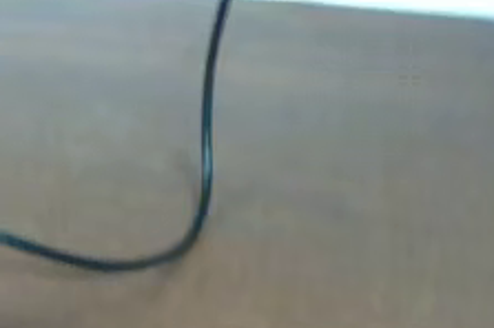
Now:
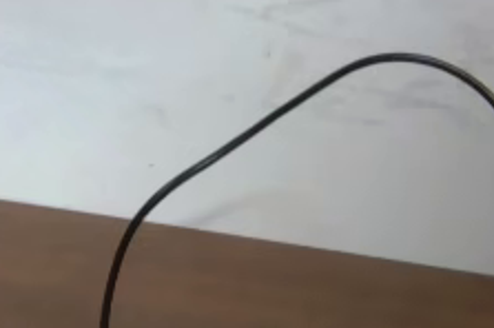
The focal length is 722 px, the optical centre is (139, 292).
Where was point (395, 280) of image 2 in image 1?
out of view
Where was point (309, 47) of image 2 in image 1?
out of view
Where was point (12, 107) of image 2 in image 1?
out of view
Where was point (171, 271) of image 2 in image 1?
[283, 48]
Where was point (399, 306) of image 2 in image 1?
out of view
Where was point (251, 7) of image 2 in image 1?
out of view
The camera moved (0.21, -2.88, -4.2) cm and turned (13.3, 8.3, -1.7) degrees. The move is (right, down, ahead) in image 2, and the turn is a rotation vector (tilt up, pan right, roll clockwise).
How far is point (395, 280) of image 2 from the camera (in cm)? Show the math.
Match in image 1: out of view, so can't triangulate
Depth by eye ≈ 57.2 cm
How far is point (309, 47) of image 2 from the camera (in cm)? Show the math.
Match in image 1: out of view, so can't triangulate
Depth by eye ≈ 54.6 cm
